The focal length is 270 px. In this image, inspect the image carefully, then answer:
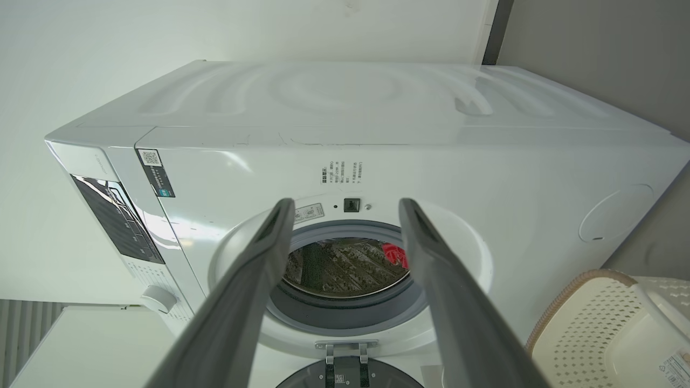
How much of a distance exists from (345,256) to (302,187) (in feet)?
1.968

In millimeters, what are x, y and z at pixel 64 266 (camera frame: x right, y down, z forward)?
(-1442, 397, 1303)

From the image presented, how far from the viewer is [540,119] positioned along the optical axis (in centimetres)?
37.2

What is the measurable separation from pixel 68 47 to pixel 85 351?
1533 mm

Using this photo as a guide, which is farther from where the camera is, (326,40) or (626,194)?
(326,40)

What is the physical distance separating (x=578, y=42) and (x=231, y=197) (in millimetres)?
727

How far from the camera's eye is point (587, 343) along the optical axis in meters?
0.453

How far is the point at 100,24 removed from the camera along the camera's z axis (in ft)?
2.317

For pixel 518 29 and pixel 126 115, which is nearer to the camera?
pixel 126 115

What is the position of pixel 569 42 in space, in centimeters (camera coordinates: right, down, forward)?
(48.9, -31.9, 54.5)

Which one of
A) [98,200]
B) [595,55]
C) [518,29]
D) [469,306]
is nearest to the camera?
[469,306]

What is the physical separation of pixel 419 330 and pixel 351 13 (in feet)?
2.713

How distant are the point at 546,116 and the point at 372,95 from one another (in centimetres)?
26.8

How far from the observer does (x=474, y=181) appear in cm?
32.6

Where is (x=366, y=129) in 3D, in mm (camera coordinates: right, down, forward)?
(29, -75, 328)

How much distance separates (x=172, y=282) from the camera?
1.410 ft

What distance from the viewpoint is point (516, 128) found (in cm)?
34.1

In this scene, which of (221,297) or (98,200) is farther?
(98,200)

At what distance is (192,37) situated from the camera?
2.439ft

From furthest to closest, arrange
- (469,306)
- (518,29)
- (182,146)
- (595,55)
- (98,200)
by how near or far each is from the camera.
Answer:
(518,29) → (595,55) → (98,200) → (182,146) → (469,306)

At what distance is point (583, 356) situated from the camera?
461 millimetres

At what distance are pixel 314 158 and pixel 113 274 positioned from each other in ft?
5.338

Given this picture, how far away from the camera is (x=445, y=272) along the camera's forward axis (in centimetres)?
7.6
